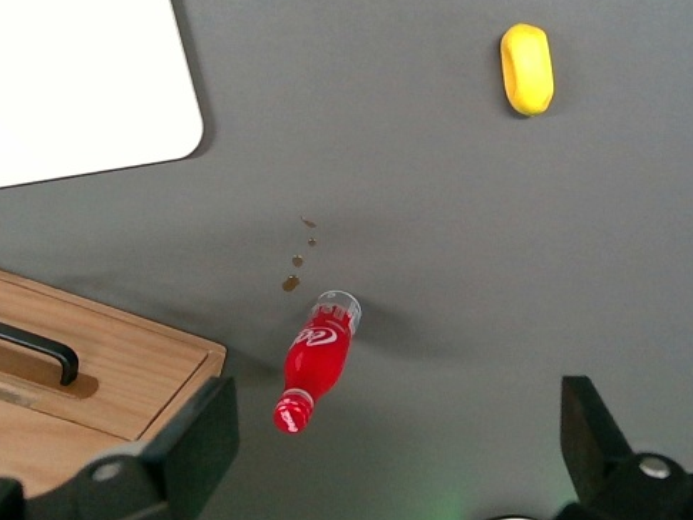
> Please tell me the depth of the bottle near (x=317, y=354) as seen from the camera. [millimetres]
Estimated at 489 mm.
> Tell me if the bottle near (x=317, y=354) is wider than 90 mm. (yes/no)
no
